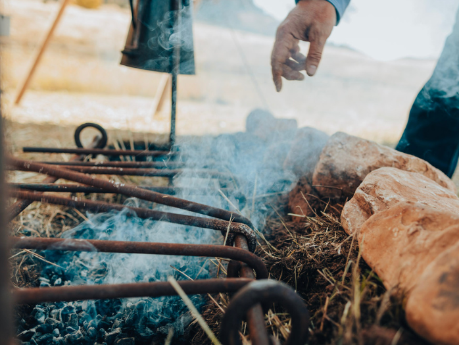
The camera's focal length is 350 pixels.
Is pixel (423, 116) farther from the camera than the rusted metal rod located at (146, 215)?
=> Yep
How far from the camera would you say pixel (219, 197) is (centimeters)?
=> 72.7 centimeters
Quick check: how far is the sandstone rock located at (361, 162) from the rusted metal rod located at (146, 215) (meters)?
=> 0.388 meters
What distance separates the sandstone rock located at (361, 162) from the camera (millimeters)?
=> 644 millimeters
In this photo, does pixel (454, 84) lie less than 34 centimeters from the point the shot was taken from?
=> Nope
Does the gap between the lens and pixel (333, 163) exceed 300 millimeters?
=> Yep
